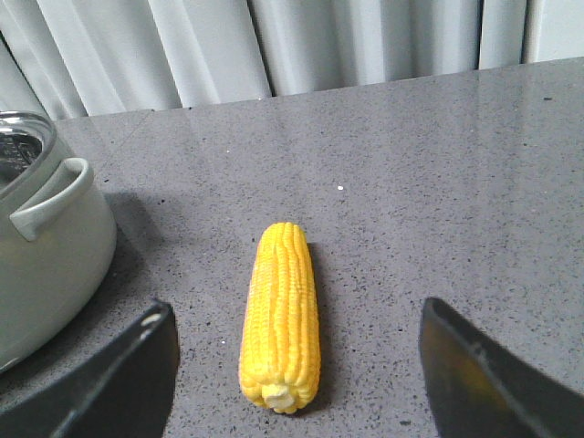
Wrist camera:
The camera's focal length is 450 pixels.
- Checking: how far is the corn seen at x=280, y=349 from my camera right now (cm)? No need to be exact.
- about 27 cm
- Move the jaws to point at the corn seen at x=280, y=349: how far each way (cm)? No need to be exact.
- 1 cm left; 10 cm down
